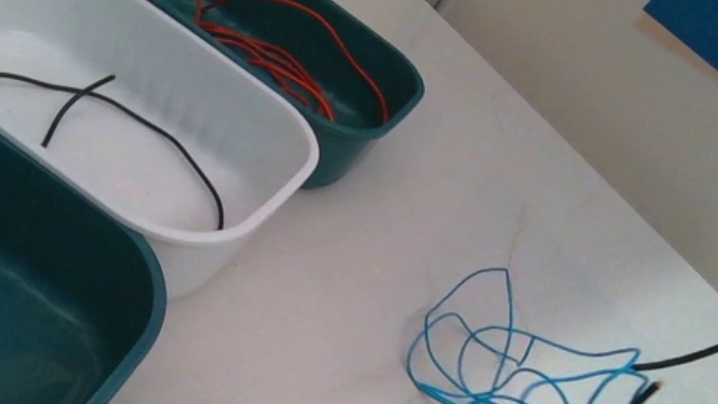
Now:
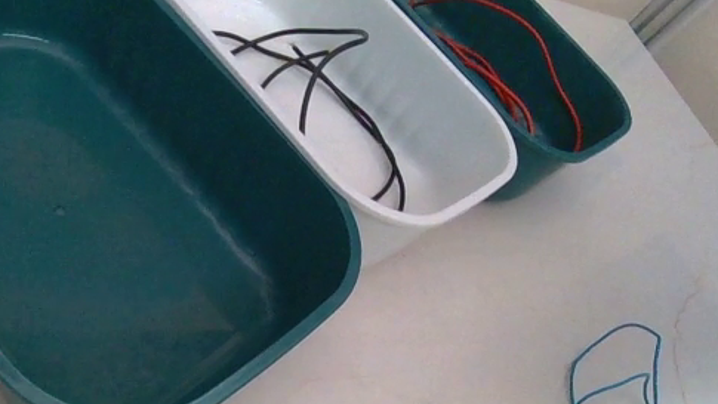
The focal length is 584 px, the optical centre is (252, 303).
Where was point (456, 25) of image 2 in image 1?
[248, 22]
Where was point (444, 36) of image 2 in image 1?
[240, 34]
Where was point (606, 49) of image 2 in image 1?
[399, 18]
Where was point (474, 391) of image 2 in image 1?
[330, 382]
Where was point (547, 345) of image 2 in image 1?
[393, 316]
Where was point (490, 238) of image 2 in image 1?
[320, 225]
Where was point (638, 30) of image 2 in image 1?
out of view
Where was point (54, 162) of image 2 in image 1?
out of view
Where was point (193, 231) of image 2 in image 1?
out of view
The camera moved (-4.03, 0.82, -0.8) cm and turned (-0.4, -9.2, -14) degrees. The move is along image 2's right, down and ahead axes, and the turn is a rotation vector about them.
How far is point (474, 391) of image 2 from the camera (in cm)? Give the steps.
Same point in image 1: (330, 382)
Lens distortion: small
Corrected for the turn = (330, 382) rotated by (0.4, 9.2, 14) degrees = (405, 409)
Disparity in x = 405 - 474 = -69 px
Pixels from centre = 405 - 252 = 153 px
Depth = (focal length * move right - pixels from centre * move ahead) / disparity = (584 * (-4.03) - 153 * (-0.8)) / (-69) = (-2353.52 - (-122.4)) / (-69) = -2231.12 / (-69) = 32.3 cm
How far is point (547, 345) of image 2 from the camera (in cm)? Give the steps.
Same point in image 1: (393, 316)
Lens distortion: small
Corrected for the turn = (393, 316) rotated by (0.4, 9.2, 14) degrees = (489, 360)
Disparity in x = 489 - 547 = -58 px
Pixels from centre = 489 - 252 = 237 px
Depth = (focal length * move right - pixels from centre * move ahead) / disparity = (584 * (-4.03) - 237 * (-0.8)) / (-58) = (-2353.52 - (-189.6)) / (-58) = -2163.92 / (-58) = 37.3 cm
